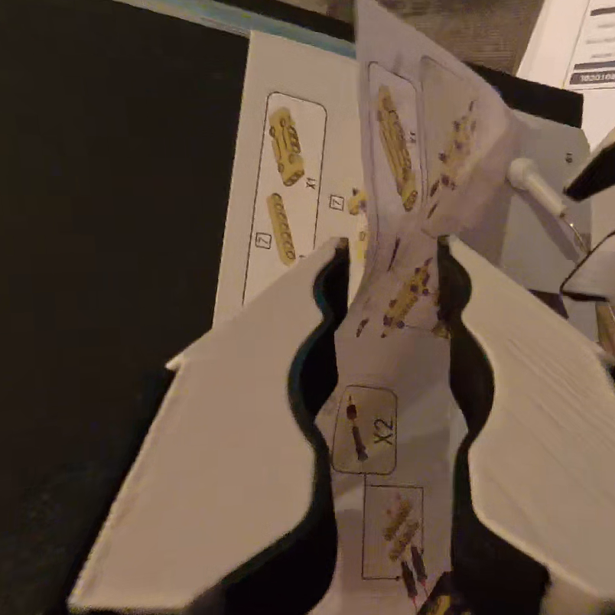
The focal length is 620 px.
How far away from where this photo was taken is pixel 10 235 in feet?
0.546

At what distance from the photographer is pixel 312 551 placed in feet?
0.235

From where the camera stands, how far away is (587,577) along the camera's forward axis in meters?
0.062

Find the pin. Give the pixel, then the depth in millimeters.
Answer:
(535,183), 197 millimeters

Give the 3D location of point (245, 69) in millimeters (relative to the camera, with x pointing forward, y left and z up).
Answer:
(189, 16, 71)

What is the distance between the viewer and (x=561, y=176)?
0.690ft

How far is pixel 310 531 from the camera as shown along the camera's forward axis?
7.1cm

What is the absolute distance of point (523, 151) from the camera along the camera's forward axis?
207 mm

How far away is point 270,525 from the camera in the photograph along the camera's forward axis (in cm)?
7.2

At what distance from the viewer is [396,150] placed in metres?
0.143
